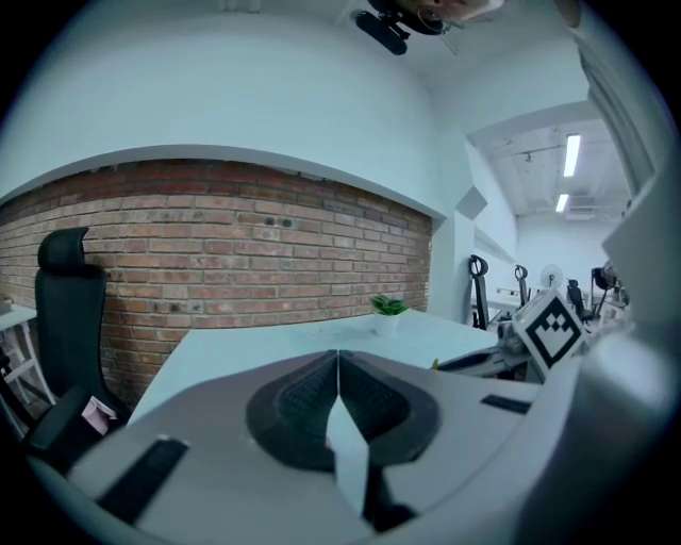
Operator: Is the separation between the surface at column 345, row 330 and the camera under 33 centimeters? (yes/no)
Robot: No
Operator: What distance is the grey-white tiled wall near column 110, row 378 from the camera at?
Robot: Grey-white tiled wall not visible
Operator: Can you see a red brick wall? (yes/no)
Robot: Yes
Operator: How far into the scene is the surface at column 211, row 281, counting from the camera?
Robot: 52.2 centimeters
